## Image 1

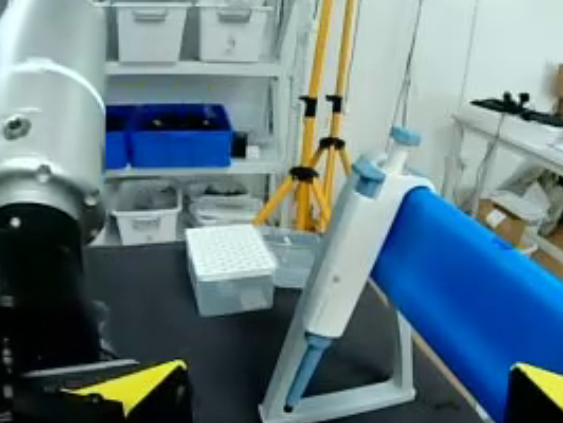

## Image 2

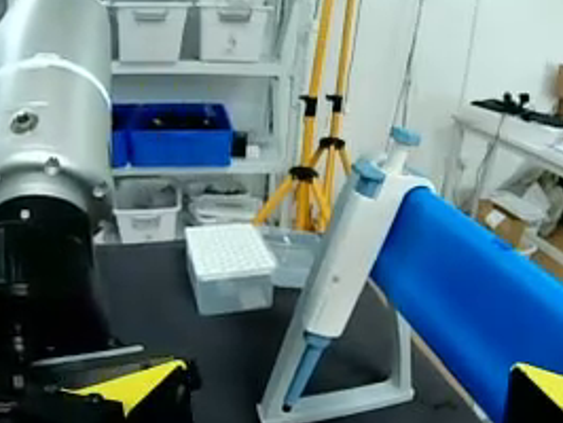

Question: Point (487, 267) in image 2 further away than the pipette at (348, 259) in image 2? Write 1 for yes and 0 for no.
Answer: 0

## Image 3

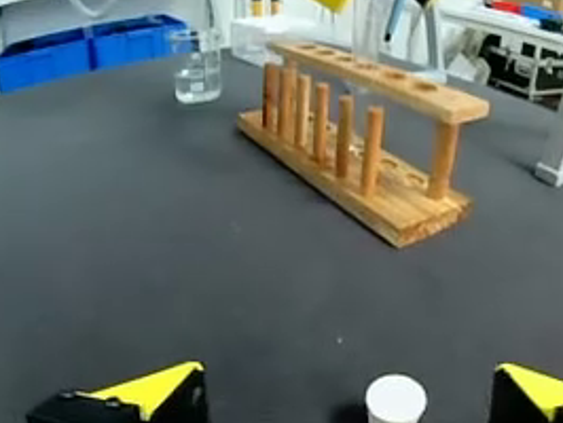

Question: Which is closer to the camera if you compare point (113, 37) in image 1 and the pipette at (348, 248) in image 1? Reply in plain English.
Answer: Of the pipette at (348, 248) in image 1 and point (113, 37) in image 1, the one nearer the lens is the pipette at (348, 248) in image 1.

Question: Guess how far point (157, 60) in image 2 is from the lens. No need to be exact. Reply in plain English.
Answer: Relative to the camera, point (157, 60) in image 2 sits at a depth of 1.6 metres.

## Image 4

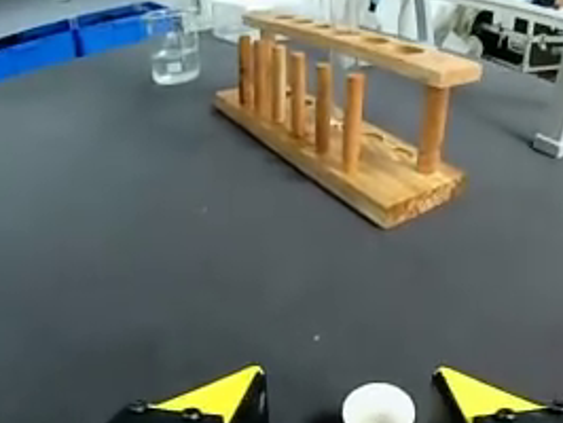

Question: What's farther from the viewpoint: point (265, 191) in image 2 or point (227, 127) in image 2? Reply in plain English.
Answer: Of point (265, 191) in image 2 and point (227, 127) in image 2, the one farther from the camera is point (265, 191) in image 2.

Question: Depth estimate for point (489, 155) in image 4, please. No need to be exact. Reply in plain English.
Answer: The camera is separated from point (489, 155) in image 4 by 0.3 metres.

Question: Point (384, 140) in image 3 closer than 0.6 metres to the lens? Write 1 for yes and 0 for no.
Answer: 1

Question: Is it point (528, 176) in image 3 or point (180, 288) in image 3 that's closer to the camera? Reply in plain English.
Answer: The nearer to the camera, of point (528, 176) in image 3 and point (180, 288) in image 3, is point (180, 288) in image 3.

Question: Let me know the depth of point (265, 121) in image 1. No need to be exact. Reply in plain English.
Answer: The camera sees point (265, 121) in image 1 at a depth of 2.4 metres.

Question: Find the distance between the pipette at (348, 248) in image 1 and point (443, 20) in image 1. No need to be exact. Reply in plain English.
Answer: Between the pipette at (348, 248) in image 1 and point (443, 20) in image 1, the distance is 2.6 metres.

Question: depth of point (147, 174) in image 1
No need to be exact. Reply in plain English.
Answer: From where the picture was taken, point (147, 174) in image 1 is about 1.8 metres away.

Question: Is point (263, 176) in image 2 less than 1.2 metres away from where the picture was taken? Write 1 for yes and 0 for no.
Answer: 0

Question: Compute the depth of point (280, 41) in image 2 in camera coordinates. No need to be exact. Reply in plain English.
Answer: Seen from the camera, point (280, 41) in image 2 lies at a depth of 2.1 metres.

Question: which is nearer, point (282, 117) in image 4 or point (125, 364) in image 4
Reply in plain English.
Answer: Point (282, 117) in image 4 and point (125, 364) in image 4 differ in depth, and the closer of them is point (125, 364) in image 4.

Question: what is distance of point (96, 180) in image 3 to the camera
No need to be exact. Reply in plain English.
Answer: The distance between the camera and point (96, 180) in image 3 comes out to 0.4 metres.

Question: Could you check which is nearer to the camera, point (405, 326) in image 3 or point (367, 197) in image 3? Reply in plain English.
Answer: Looking at point (405, 326) in image 3 and point (367, 197) in image 3, what sits nearer the lens is point (405, 326) in image 3.

